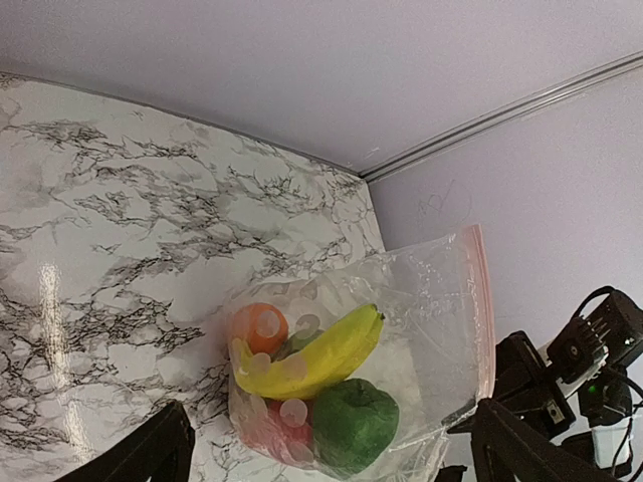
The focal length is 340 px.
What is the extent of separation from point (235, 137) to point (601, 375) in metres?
0.613

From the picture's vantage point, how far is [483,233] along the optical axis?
0.752 m

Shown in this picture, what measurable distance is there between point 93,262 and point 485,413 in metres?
0.369

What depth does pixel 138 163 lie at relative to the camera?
1.246 feet

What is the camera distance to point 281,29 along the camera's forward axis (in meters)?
0.378

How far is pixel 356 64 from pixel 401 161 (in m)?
0.411

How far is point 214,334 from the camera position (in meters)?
0.401

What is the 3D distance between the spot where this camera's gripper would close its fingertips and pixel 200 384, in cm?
32.6

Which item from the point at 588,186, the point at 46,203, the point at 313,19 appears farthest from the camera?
the point at 588,186

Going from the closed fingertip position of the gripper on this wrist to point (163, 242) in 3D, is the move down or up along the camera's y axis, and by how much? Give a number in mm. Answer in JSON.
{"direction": "up", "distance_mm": 60}

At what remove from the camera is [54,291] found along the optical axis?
25.9 cm

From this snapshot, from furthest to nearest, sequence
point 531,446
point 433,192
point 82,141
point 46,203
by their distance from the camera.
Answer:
point 433,192
point 82,141
point 46,203
point 531,446

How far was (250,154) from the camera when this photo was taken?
1.845 ft

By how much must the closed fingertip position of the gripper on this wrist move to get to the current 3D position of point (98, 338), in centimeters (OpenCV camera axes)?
(-23.4, 4.0, 19.0)

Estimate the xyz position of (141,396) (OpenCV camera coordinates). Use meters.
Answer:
(-0.197, 0.157, 0.298)

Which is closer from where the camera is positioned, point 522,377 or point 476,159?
point 522,377

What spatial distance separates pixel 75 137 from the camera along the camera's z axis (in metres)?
0.313

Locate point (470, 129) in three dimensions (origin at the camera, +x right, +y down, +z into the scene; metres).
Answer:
(0.353, -0.294, 0.754)

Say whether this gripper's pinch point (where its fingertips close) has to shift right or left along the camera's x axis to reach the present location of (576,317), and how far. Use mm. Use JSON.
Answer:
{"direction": "right", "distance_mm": 169}

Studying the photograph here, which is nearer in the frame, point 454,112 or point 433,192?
point 454,112

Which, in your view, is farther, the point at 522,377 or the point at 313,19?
the point at 313,19

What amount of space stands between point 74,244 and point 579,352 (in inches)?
18.06

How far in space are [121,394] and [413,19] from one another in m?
0.596

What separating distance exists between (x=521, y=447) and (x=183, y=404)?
1.203ft

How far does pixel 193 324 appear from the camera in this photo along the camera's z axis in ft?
1.249

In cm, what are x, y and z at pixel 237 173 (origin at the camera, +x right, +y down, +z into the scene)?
(-14.5, -12.0, 52.1)

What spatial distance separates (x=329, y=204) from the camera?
0.711 metres
